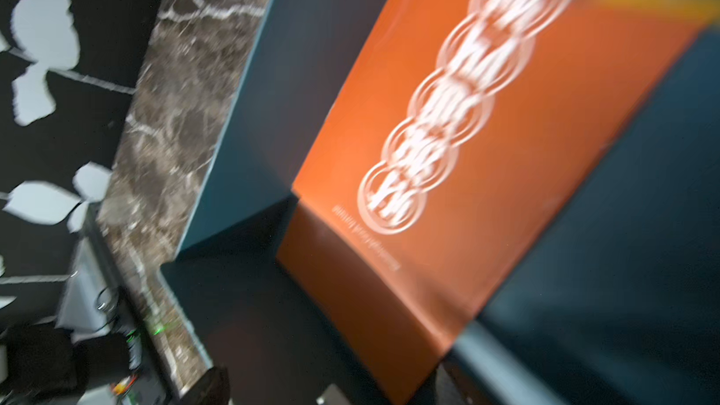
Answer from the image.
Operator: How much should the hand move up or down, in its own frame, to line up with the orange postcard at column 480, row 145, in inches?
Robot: It's 1.9 inches up.
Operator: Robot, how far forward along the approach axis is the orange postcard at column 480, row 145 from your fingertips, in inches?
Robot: It's 3.5 inches.
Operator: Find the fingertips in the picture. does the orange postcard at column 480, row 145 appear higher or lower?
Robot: In the picture, the orange postcard at column 480, row 145 appears higher than the fingertips.
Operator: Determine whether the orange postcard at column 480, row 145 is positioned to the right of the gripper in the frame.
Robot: Yes.
